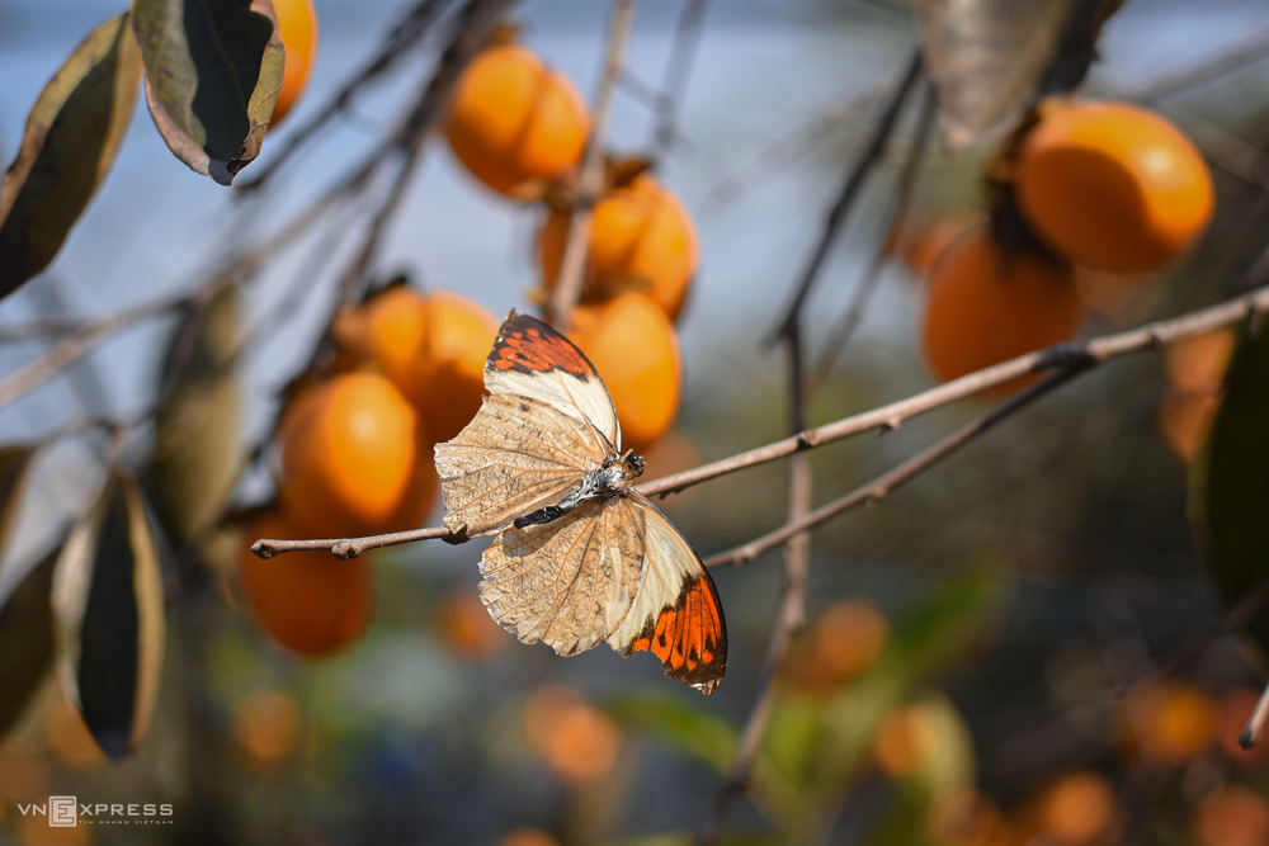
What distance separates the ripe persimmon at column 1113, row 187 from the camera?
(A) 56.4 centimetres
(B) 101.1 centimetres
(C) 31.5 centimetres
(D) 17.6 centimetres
C

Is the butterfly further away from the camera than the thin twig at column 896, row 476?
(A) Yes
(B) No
B

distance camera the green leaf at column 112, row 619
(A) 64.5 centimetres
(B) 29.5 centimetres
B

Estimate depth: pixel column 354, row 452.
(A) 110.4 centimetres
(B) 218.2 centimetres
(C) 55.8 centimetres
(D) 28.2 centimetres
D

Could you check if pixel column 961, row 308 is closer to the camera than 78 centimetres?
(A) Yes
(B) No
A

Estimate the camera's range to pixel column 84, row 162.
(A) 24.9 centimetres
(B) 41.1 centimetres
A

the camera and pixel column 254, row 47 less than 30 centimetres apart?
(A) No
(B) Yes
B

